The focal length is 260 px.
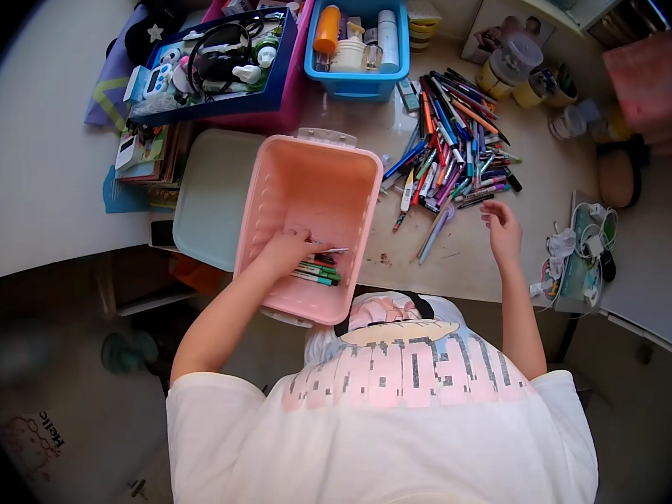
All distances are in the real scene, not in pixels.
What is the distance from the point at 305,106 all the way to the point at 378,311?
0.506 metres

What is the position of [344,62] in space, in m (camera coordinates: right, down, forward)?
(0.012, -0.366, 0.401)

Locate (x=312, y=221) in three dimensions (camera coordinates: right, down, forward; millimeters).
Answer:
(-55, -71, 594)

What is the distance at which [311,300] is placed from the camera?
49.0 cm

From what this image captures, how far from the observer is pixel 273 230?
529 millimetres

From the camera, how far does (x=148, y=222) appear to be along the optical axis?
0.658 m

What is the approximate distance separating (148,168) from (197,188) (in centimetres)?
13.9

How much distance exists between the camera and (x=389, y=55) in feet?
1.296

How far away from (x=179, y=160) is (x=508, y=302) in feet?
2.530

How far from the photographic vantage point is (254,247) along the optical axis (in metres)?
0.480

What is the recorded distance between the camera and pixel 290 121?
535 millimetres

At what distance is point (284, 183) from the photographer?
56.8cm

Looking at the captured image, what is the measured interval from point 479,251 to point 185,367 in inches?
25.55

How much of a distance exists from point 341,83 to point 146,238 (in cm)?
71.9

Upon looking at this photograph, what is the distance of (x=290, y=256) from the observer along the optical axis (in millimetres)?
467

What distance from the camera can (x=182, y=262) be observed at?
1104 mm

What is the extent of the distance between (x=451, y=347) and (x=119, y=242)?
3.077 feet

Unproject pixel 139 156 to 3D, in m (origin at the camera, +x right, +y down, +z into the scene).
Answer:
(-0.470, -0.226, 0.448)
